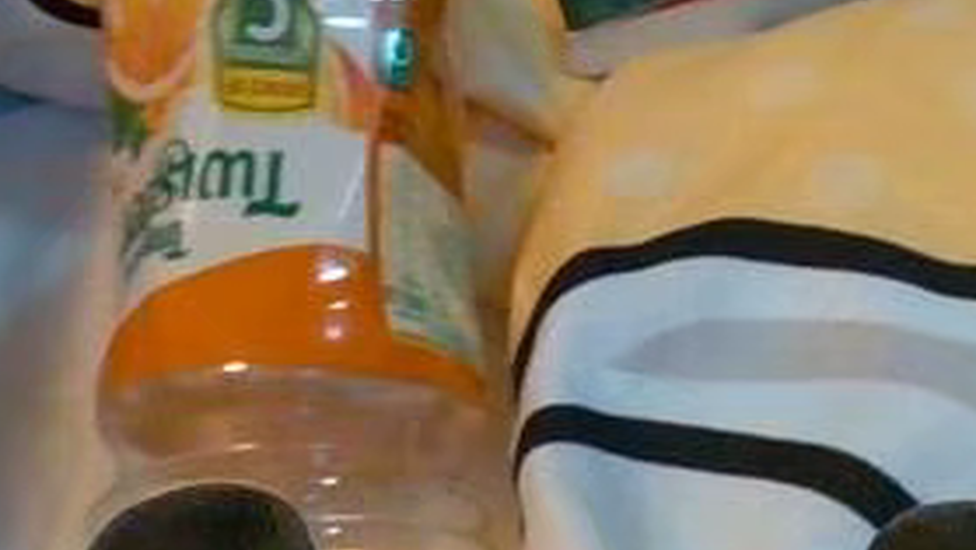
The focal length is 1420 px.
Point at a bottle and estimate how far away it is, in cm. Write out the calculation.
Pixel: (292, 352)
Edges: (108, 440), (492, 413)
Span in pixels = √((492 - 108)² + (440 - 413)²) = 385 px
True span ≈ 5.2 cm
Distance = focal length · true span / span in pixels = 1420 · 5.2 / 385 = 19.2 cm
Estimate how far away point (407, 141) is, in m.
0.195
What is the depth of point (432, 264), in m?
0.193
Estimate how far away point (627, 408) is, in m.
0.189
